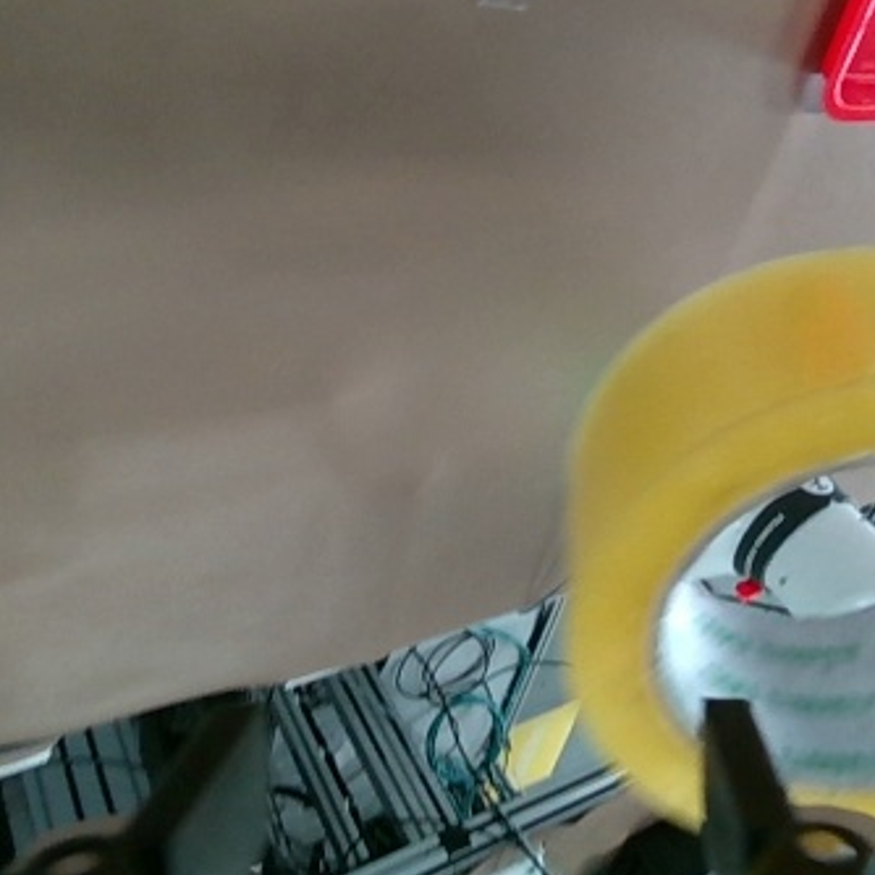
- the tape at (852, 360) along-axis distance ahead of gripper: 0.07 m
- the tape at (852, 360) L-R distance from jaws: 0.08 m right
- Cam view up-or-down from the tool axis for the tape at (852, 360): up
